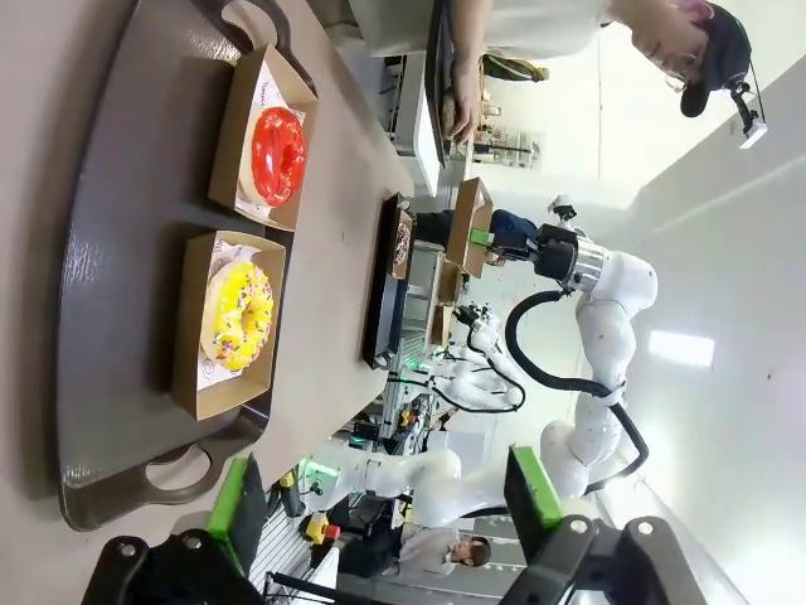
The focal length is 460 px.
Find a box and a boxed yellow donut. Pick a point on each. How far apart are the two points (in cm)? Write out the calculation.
Box: at (224, 396), depth ≈ 38.1 cm
Boxed yellow donut: at (231, 295), depth ≈ 35.6 cm
Gap across the image ≈ 9.0 cm
Depth gap = 38.1 - 35.6 = 2.5 cm
Total distance = √(gap across the image² + depth gap²) = √(9.0² + 2.5²) = 9.3 cm
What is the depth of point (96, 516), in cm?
22.8
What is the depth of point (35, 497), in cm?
19.4
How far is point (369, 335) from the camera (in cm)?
98.0
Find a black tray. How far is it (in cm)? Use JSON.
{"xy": [387, 290], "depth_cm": 105.1}
